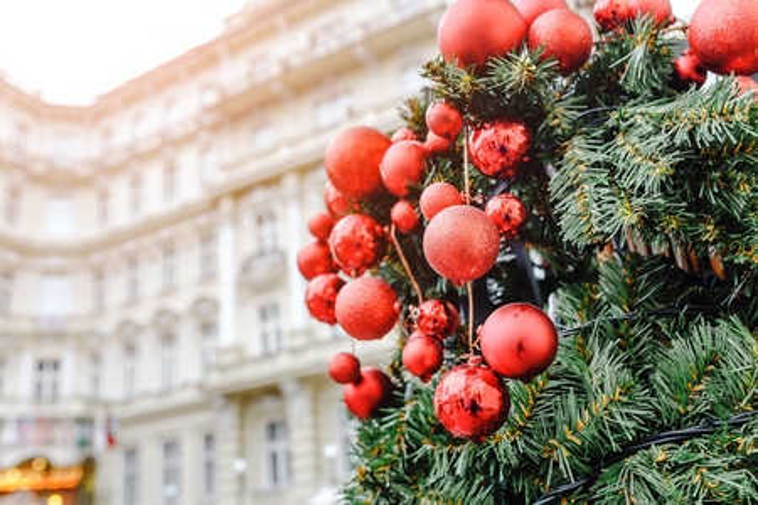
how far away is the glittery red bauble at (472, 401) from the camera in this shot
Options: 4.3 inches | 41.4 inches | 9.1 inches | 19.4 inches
41.4 inches

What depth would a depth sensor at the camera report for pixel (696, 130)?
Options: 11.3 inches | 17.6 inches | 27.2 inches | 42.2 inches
42.2 inches

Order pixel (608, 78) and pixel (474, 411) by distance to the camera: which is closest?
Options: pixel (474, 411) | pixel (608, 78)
pixel (474, 411)

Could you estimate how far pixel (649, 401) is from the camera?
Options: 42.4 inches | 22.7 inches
42.4 inches

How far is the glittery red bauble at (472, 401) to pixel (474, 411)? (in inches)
0.4 inches

